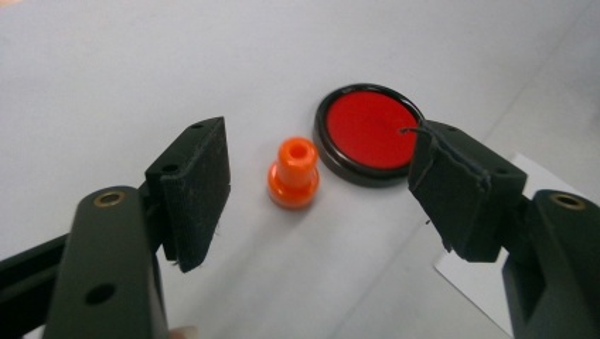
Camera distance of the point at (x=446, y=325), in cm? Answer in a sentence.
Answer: From where the picture was taken, the point at (x=446, y=325) is about 13.9 cm away.
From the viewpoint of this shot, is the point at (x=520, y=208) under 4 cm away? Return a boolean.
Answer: false
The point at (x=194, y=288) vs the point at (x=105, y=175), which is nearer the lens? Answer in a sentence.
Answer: Between the point at (x=194, y=288) and the point at (x=105, y=175), the one closer to the camera is the point at (x=194, y=288).
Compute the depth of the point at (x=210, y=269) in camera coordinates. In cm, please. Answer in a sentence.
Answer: Measured from the camera, the point at (x=210, y=269) is 13.9 cm away.
